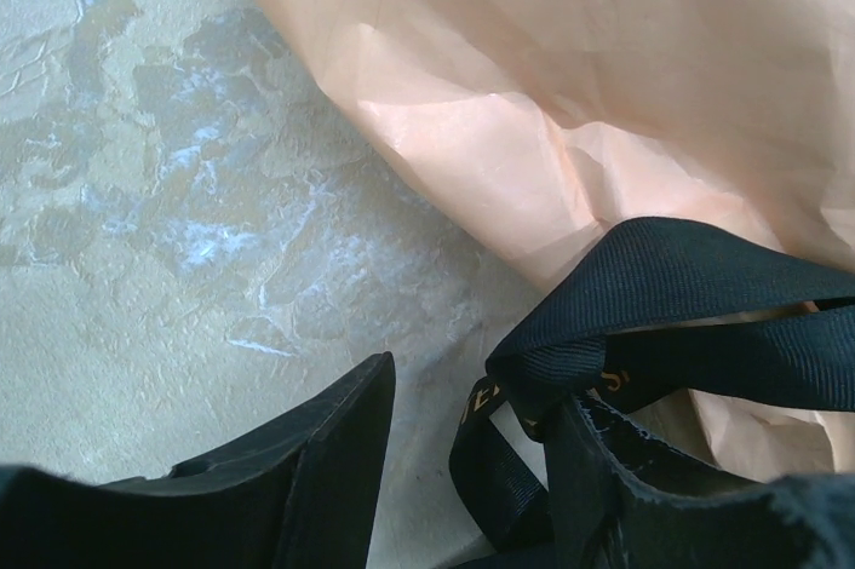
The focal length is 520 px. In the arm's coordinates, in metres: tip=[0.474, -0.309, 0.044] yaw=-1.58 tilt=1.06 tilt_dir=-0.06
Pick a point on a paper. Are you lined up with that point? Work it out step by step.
Paper: at (683, 96)
Where the gripper would land if it went straight down: (462, 371)
Offset right in the picture ≈ 0.045 m
Offset up in the picture ≈ 0.057 m
Picture right, in the arm's axes = (cos(yaw), sin(yaw)) = (cos(-1.58), sin(-1.58)) = (-0.009, -1.000)
Picture up, in the arm's axes = (-sin(yaw), cos(yaw)) = (1.000, -0.009)
Move = offset right × picture right + offset up × picture up = 0.045 × (-0.009, -1.000) + 0.057 × (1.000, -0.009) = (0.057, -0.046) m
Target = tip + move = (0.474, -0.309) + (0.057, -0.046) = (0.531, -0.355) m
Length of the move = √(0.057² + (-0.046)²) = 0.073 m
Lined up (within 0.02 m)? 0.073 ≥ 0.02, so no
